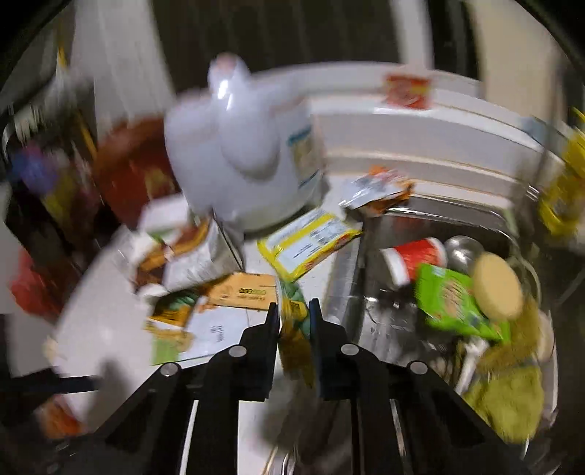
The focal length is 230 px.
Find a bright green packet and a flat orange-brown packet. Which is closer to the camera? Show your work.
Bright green packet: pixel (450, 300), depth ≈ 20.0 cm
Flat orange-brown packet: pixel (243, 291), depth ≈ 23.6 cm
Compare the depths: 20.0 < 23.6
Closer to the camera: bright green packet
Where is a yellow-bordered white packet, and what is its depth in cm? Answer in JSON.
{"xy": [309, 243], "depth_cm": 27.1}
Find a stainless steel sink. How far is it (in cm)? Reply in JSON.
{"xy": [347, 278], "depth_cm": 24.6}
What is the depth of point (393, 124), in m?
0.306
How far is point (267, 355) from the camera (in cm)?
7.9
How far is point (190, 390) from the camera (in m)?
0.064
